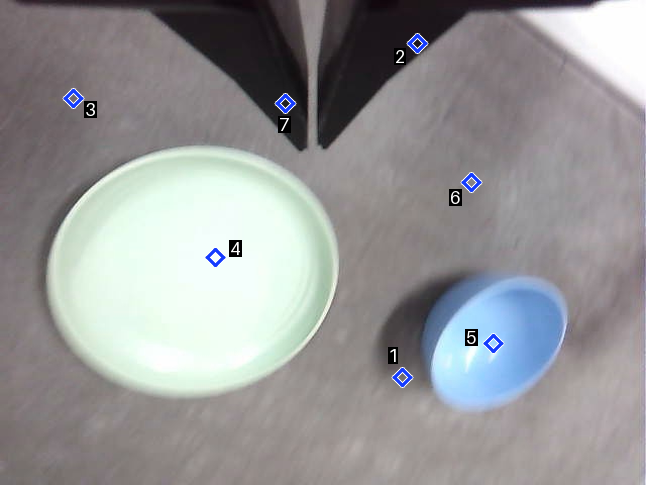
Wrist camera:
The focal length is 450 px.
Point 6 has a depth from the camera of 38.8 centimetres.
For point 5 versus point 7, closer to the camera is point 7.
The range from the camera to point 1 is 46.0 centimetres.
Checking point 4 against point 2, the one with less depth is point 2.
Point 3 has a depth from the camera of 28.3 centimetres.
